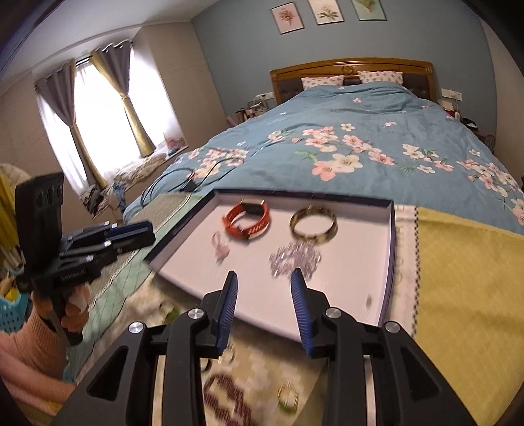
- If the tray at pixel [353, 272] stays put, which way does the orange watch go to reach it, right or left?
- right
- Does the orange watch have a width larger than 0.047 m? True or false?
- true
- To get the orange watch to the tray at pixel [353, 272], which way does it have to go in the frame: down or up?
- down
